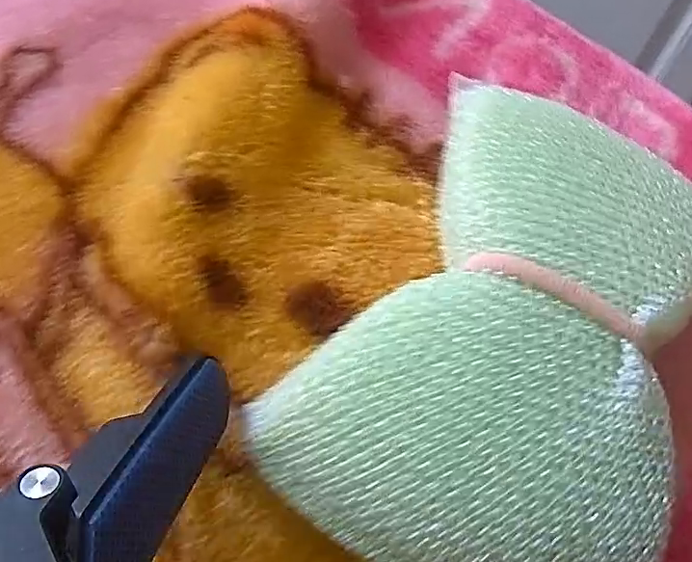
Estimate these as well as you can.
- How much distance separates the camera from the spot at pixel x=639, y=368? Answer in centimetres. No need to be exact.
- 11 centimetres.
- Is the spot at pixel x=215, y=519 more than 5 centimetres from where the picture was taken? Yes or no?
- Yes.
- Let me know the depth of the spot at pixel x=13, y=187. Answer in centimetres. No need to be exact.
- 15 centimetres.
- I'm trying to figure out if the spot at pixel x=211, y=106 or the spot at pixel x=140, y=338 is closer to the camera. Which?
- The spot at pixel x=140, y=338.
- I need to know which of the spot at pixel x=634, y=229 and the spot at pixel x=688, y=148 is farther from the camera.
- The spot at pixel x=688, y=148.
